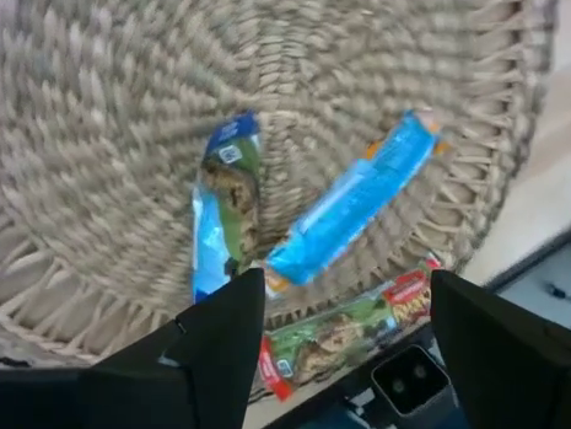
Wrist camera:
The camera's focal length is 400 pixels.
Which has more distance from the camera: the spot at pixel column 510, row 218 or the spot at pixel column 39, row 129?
spot at pixel column 510, row 218

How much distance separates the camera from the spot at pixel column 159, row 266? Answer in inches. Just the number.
8.1

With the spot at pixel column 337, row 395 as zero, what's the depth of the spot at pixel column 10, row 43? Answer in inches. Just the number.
-5.3

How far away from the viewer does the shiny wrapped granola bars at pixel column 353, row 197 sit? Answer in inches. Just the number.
8.2

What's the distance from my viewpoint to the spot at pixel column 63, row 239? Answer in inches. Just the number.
7.3

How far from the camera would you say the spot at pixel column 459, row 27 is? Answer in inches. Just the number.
8.6

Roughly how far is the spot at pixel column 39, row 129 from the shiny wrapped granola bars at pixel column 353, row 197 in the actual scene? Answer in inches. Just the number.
5.7

